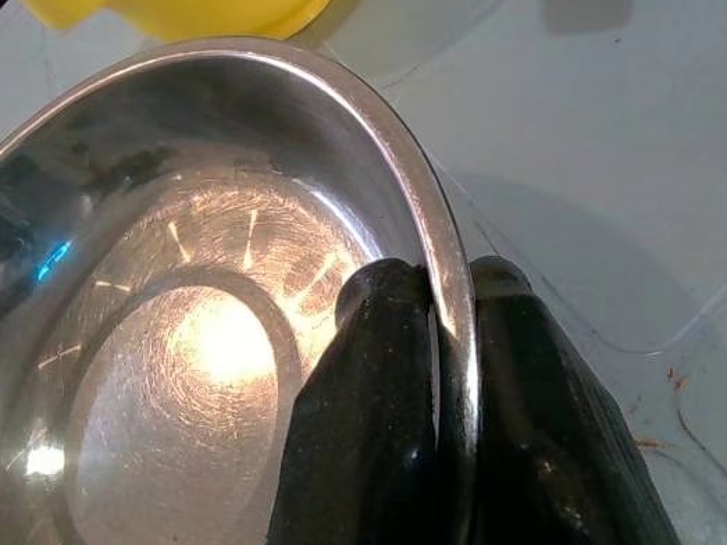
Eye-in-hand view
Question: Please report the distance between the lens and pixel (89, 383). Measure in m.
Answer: around 0.152 m

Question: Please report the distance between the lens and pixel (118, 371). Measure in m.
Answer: around 0.149 m

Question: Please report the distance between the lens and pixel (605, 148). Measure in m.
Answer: around 0.133 m

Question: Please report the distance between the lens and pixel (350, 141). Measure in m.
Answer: around 0.104 m

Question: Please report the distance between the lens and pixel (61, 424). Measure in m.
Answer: around 0.152 m

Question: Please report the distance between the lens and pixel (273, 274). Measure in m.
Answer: around 0.135 m

